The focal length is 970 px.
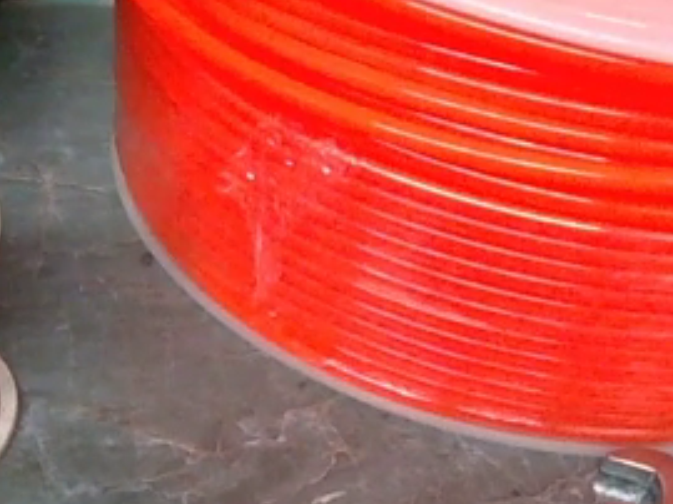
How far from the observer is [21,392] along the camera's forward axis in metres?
0.264

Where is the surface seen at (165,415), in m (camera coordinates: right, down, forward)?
(-0.046, 0.043, 0.265)

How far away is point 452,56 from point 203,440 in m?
0.119

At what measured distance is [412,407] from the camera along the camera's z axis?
0.273 metres

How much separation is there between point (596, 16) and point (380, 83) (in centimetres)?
5.0

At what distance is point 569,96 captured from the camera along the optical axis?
0.698 ft

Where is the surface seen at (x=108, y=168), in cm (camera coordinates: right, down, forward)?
(-8.2, -3.0, 35.0)

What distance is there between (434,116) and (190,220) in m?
0.093

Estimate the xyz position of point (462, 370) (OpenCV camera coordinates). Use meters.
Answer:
(0.033, 0.031, 0.263)

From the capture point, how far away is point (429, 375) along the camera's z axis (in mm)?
266

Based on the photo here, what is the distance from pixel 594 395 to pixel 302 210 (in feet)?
0.303

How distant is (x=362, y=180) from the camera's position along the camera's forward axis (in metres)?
0.237

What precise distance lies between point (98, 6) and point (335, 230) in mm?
259

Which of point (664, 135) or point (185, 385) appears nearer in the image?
point (664, 135)

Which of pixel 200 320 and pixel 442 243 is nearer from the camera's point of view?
pixel 442 243

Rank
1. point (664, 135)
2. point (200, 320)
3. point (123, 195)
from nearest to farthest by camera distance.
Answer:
1. point (664, 135)
2. point (200, 320)
3. point (123, 195)

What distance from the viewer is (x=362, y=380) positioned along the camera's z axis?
0.273 m

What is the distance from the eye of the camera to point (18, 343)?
0.913 ft

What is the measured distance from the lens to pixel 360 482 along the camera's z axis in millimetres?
256

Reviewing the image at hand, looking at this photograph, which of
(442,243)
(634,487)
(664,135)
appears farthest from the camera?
(634,487)

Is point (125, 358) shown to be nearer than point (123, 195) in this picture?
Yes

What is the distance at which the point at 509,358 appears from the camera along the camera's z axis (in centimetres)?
25.8

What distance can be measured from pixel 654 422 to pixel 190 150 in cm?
14.8
